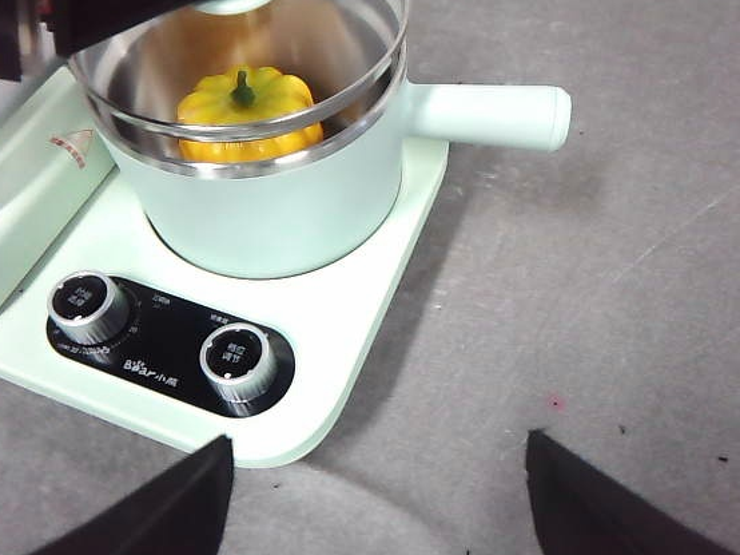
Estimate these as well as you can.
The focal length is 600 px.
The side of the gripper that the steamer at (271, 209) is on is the left.
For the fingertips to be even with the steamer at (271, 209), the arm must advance 17.3 centimetres.
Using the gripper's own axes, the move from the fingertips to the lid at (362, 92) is 0.7 centimetres left, 6.4 centimetres up and 17.9 centimetres forward.
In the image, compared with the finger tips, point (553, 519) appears lower.
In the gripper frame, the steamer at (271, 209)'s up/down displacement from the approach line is 1.4 centimetres up.
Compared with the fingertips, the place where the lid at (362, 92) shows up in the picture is higher.
